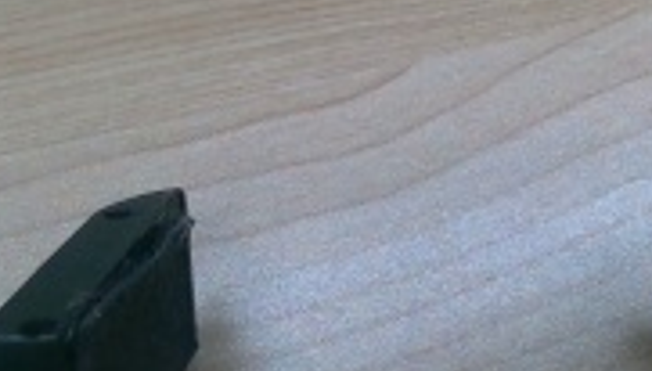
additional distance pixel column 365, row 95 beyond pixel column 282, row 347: 2.1 centimetres
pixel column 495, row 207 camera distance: 11.6 centimetres
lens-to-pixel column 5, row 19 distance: 13.9 centimetres
